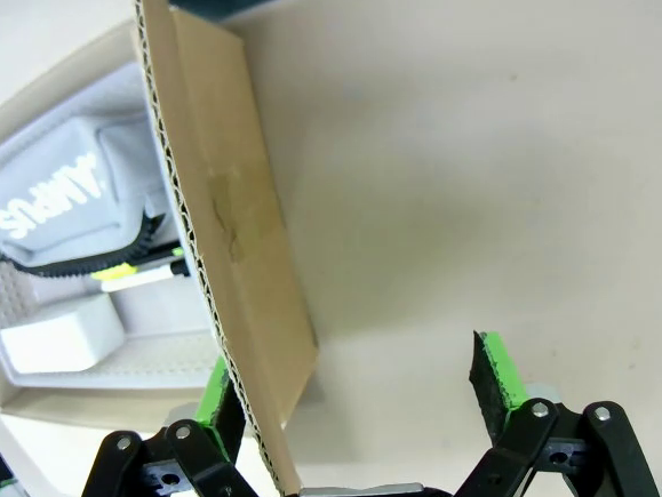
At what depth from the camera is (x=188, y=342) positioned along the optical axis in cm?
32.7

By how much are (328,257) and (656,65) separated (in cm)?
28.3

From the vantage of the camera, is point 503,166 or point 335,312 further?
point 335,312

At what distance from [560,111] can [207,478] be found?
0.913 ft

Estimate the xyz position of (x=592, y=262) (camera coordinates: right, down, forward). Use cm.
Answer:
(18.7, 0.9, 25.8)

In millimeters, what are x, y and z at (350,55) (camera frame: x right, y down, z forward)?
(12, -129, 259)

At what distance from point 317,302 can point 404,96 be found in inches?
6.32

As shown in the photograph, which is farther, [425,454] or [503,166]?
[425,454]

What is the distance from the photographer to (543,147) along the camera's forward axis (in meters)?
0.247

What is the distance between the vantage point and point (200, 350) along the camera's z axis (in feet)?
1.027

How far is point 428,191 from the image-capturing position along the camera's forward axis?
27.2 cm

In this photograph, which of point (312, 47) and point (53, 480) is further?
point (53, 480)

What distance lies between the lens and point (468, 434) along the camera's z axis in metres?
0.316

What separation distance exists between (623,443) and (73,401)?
0.397m

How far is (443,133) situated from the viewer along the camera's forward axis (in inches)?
10.22

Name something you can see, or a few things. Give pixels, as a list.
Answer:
- pouch [57,195]

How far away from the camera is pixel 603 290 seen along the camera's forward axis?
261 mm

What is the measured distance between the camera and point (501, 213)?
265 millimetres
